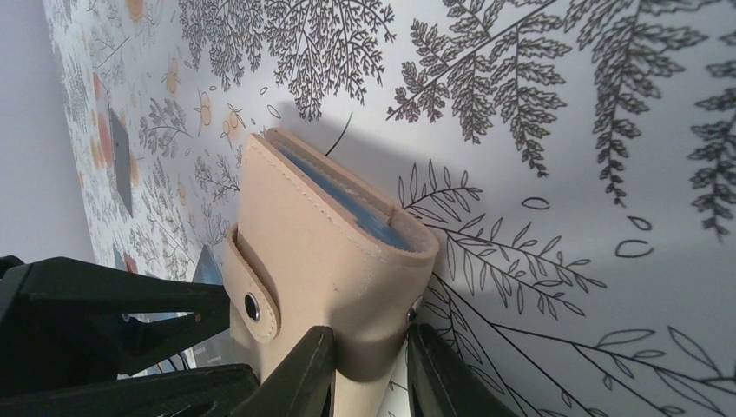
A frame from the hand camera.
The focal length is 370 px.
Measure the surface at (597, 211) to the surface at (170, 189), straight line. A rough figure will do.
around 24 centimeters
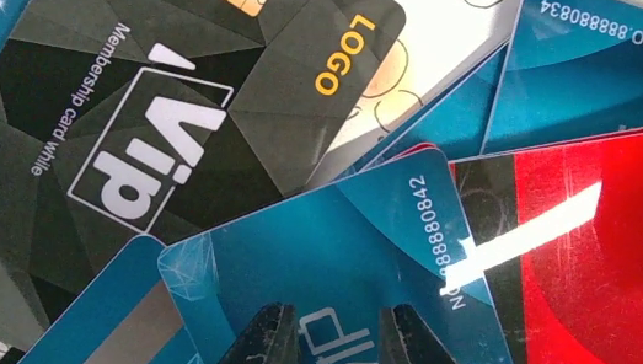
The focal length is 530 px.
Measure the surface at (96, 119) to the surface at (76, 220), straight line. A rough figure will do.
around 2 centimeters
